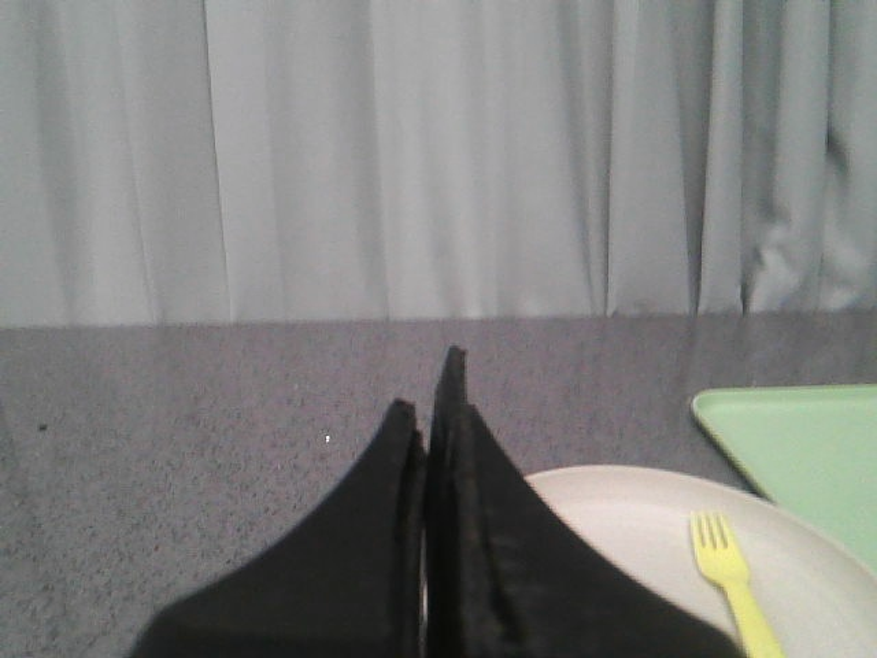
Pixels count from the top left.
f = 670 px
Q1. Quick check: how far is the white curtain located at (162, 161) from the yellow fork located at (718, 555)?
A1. 648 mm.

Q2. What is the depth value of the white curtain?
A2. 733 mm.

